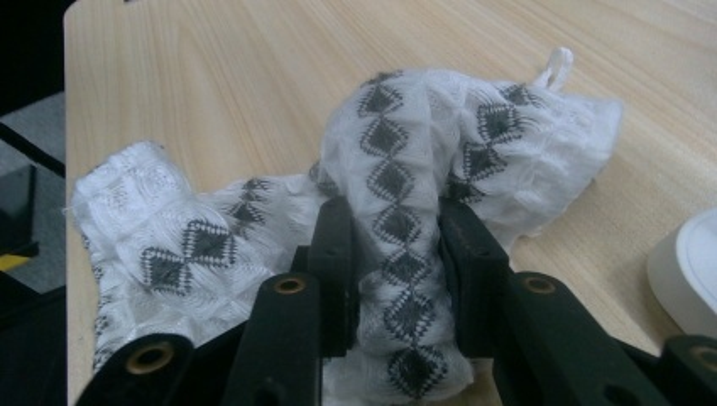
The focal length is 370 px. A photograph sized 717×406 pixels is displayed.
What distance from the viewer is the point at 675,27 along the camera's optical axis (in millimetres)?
154

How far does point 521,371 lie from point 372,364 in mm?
29

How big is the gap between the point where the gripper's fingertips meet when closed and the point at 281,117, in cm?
7.7

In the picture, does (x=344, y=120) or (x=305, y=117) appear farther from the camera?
(x=305, y=117)

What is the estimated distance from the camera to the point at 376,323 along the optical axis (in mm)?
75

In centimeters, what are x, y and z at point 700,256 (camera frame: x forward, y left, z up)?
(8.8, -8.3, -1.3)

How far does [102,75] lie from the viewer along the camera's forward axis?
0.197 metres

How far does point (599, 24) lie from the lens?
0.531 feet

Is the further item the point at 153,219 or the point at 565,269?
the point at 565,269

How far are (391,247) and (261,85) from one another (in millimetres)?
125

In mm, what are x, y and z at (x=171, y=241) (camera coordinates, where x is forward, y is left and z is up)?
(86, 44, -9)

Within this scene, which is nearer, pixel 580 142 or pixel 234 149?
pixel 580 142

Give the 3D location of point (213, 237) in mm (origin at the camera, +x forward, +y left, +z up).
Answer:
(88, 35, -8)

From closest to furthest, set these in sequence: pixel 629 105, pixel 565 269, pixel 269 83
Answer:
1. pixel 565 269
2. pixel 629 105
3. pixel 269 83

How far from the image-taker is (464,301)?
7.1 cm

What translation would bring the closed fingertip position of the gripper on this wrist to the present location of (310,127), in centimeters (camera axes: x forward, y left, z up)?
(4.1, 2.9, 3.8)

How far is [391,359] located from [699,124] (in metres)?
0.138

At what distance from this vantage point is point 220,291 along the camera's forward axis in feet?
0.286

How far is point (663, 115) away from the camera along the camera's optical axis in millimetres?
132

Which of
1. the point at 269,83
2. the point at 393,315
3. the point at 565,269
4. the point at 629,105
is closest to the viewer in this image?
the point at 393,315

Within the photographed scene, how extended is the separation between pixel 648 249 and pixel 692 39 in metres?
0.104

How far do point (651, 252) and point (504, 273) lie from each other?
0.064 meters

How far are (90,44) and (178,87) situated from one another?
8.5 cm

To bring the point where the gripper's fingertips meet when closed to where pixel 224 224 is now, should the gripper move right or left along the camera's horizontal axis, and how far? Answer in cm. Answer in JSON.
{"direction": "left", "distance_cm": 4.2}

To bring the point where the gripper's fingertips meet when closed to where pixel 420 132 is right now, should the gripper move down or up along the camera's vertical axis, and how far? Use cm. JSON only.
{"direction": "up", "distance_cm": 2.3}

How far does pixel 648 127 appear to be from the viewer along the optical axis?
130mm

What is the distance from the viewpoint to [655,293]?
0.319 feet
